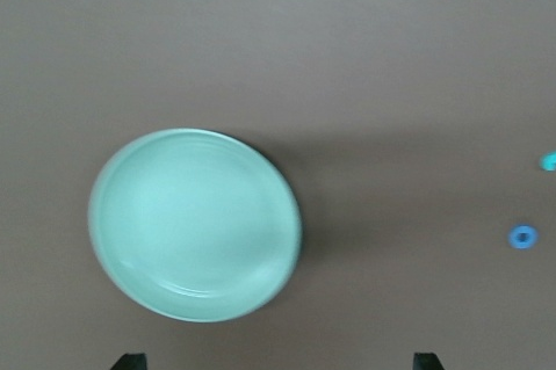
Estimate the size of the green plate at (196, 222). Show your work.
Physical span ≈ 20.0 cm
Edge pixels: (88, 214), (299, 235)
Span in pixels = √((299 − 88)² + (235 − 214)²) = 212 px
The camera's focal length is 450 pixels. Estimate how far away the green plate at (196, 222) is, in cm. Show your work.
Distance from the camera = focal length × physical span ÷ span in pixels = 450 × 20.0 ÷ 212 = 42.5 cm
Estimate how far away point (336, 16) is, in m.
0.404
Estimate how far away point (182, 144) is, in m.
0.422
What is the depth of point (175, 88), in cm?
42.0
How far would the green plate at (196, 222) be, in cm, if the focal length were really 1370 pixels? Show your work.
Distance from the camera = focal length × physical span ÷ span in pixels = 1370 × 20.0 ÷ 212 = 129.2 cm
